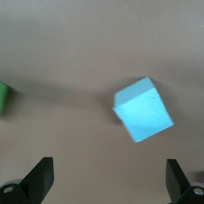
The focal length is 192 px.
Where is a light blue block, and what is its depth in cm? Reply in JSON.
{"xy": [142, 109], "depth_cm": 25.2}
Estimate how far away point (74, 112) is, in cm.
31.9
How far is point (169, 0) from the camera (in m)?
0.264
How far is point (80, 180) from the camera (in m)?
0.366
